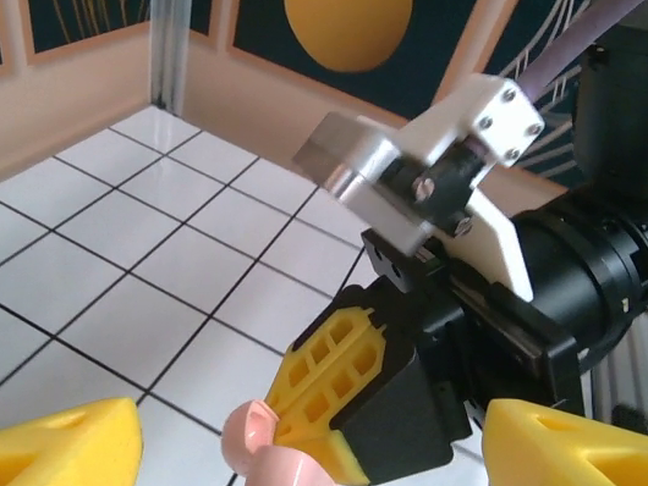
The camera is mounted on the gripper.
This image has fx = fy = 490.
Q: Guess how far point (11, 376) is from the lens. I need it in inches. Round it.
A: 15
Q: Need depth of point (526, 106) from the camera. I need it in inches. Round it.
A: 5
Q: Which one is less deep in the scene, point (84, 313) or point (37, 199)?
A: point (84, 313)
Q: Between point (215, 382) and point (150, 484), which is at greater depth?
A: point (215, 382)
Q: Estimate the distance from the camera to point (23, 206). I need it in inches. Round it.
A: 20
